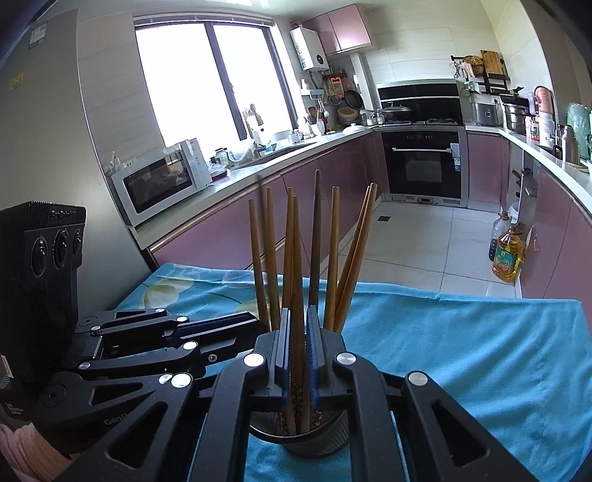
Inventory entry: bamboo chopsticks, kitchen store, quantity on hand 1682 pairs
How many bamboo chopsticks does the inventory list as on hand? 1682 pairs
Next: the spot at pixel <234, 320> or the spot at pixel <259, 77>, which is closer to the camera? The spot at pixel <234, 320>
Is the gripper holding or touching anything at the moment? Its jaws are around the chopsticks standing in the dark holder, though it's hard to tell whether it is gripping any of them.
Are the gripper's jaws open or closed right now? Slightly open
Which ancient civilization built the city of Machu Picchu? The Inca
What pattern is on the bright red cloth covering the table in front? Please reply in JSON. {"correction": "The cloth is blue, not red", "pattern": "mostly plain, with a leaf or flower-like design near the far left edge"}
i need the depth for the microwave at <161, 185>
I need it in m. 0.86m
